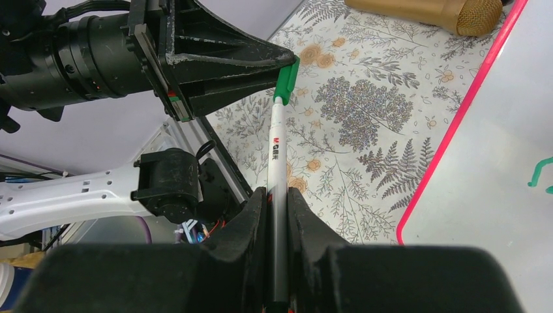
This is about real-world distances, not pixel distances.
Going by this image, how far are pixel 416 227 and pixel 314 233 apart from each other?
0.721 ft

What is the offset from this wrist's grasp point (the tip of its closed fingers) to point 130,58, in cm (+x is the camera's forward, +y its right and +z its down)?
(4.2, -10.1, -8.8)

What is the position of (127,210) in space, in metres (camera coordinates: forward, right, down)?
(0.361, -0.196, 0.066)

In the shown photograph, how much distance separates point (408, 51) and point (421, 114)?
10.5 cm

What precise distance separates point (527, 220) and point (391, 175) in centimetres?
16.2

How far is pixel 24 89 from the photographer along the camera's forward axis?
7.59 inches

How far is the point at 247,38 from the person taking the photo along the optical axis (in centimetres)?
20.6

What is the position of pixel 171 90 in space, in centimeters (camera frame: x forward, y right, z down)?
(19.5, -7.5, -4.8)

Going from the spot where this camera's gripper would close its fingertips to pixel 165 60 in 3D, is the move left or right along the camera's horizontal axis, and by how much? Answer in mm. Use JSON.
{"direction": "left", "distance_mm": 69}

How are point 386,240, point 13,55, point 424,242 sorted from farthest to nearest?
point 386,240 → point 424,242 → point 13,55

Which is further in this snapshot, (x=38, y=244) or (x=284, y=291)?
(x=38, y=244)

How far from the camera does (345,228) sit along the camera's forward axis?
0.349m

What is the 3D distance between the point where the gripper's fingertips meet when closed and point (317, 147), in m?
0.275

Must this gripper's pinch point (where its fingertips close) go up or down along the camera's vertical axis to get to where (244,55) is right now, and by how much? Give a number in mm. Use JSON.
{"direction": "up", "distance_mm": 91}

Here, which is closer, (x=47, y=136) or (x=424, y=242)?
(x=424, y=242)

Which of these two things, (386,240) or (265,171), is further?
(265,171)

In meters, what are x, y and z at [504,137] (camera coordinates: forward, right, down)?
(0.186, 0.150, -0.015)

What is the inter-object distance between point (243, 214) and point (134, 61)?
15.2cm

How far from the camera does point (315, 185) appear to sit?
395 millimetres

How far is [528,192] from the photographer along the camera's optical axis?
18.2cm

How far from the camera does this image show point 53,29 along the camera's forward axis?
0.619 ft

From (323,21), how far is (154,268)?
55.7 centimetres

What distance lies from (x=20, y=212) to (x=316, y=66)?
45.9cm

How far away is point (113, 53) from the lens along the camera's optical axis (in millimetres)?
190

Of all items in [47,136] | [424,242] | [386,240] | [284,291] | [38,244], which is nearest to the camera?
[284,291]

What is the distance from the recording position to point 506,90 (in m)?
0.178

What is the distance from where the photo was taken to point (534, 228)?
184 millimetres
